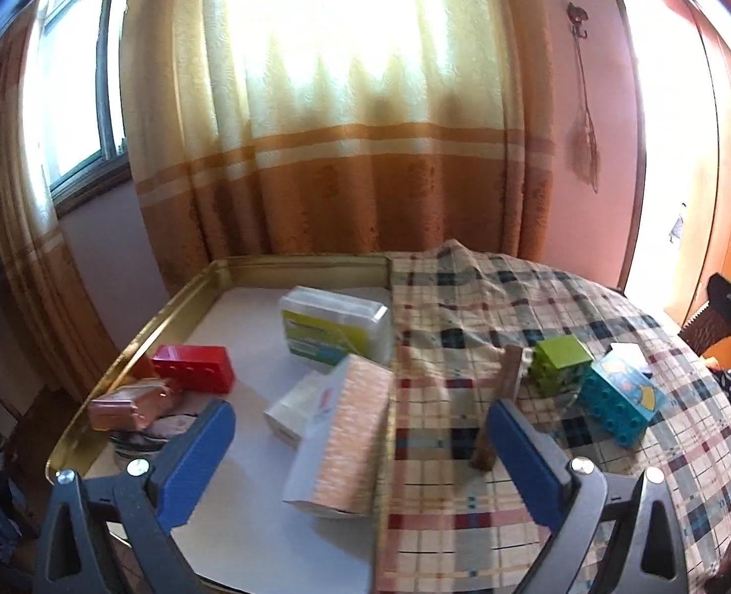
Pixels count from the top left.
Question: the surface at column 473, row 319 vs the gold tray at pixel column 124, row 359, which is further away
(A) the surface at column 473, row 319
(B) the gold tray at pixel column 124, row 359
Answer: A

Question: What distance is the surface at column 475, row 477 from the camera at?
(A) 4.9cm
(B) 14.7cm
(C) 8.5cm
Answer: B

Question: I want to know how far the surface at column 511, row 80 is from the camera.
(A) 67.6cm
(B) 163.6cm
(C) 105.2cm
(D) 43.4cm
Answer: D

